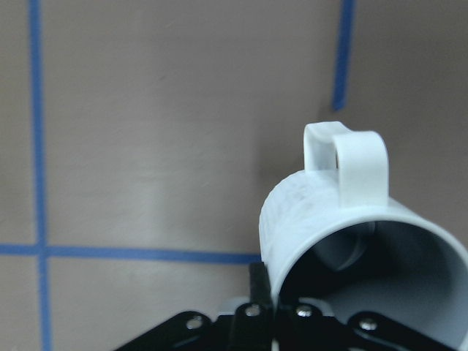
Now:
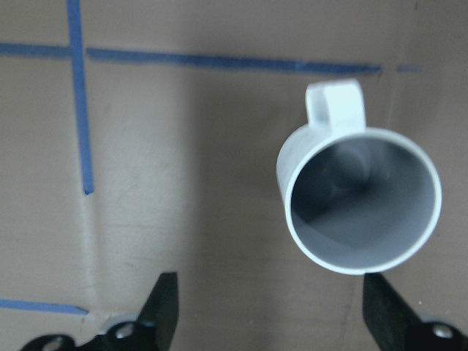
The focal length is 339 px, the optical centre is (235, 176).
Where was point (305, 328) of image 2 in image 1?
out of view
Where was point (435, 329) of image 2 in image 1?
on the gripper
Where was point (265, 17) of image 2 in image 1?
out of view
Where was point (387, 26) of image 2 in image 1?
out of view
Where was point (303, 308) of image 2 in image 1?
out of view
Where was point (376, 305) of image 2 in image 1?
on the gripper
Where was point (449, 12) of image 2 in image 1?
out of view
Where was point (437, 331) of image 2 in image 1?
on the gripper
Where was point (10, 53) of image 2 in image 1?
out of view
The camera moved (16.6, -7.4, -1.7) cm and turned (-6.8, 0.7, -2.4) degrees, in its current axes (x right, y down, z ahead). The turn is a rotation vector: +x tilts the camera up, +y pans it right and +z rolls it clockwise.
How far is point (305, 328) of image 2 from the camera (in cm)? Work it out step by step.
In image 1: out of view, so can't triangulate
Depth ≈ 29.3 cm
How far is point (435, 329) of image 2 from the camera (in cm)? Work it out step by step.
In image 1: it moves with the camera, so can't triangulate
Depth ≈ 10.4 cm
